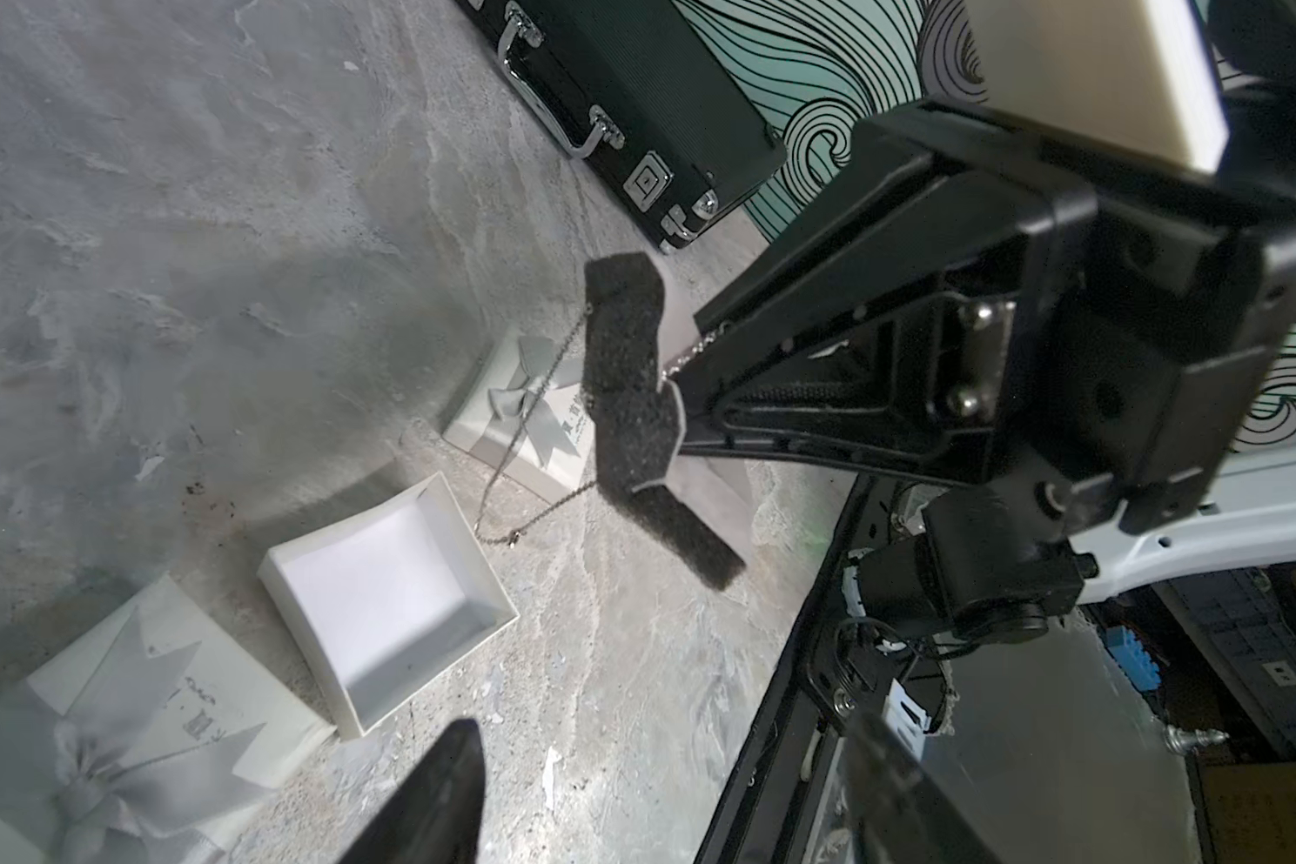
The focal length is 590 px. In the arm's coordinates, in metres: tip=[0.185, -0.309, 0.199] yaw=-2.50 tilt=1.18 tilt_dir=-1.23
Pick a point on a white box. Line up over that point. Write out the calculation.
White box: pixel (387, 592)
Going straight down, the gripper lands at: (371, 798)
Gap right in the image ≈ -0.013 m (measured in the arm's xy plane; from this camera angle, the point appears right of the landing spot)
Gap up in the image ≈ 0.071 m
Image right, in the arm's axes = (cos(yaw), sin(yaw)) = (cos(-2.50), sin(-2.50)) = (-0.801, -0.598)
Image up, in the arm's axes = (-sin(yaw), cos(yaw)) = (0.598, -0.801)
Move = gap right × image right + gap up × image up = -0.013 × (-0.801, -0.598) + 0.071 × (0.598, -0.801) = (0.053, -0.049) m
New position = tip + move = (0.185, -0.309) + (0.053, -0.049) = (0.238, -0.358) m
Length of the move = √(0.053² + (-0.049)²) = 0.072 m
Already lined up (within 0.02 m)? 0.072 ≥ 0.02, so no
